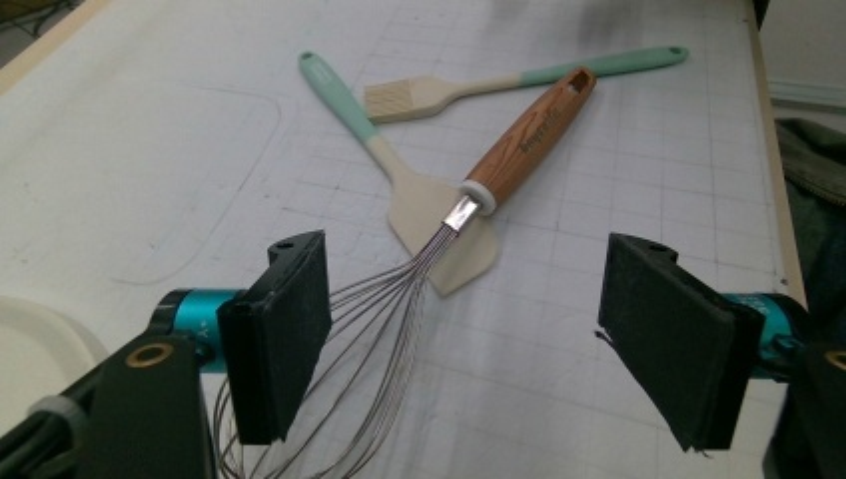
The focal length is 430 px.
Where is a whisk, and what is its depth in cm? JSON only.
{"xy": [378, 304], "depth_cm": 20.0}
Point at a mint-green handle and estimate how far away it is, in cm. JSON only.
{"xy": [647, 58], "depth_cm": 26.6}
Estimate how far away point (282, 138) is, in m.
0.27
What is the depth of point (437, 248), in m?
0.20
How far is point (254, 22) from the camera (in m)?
0.34
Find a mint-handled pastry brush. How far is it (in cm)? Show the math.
Position in the image: (410, 98)
Edges: (365, 106), (686, 52)
Size in the image = √((686 - 365)² + (106 - 52)²) = 326 px
True size ≈ 20.1 cm
Depth = focal length × true size / size in the image = 430 × 20.1 / 326 = 26.5 cm
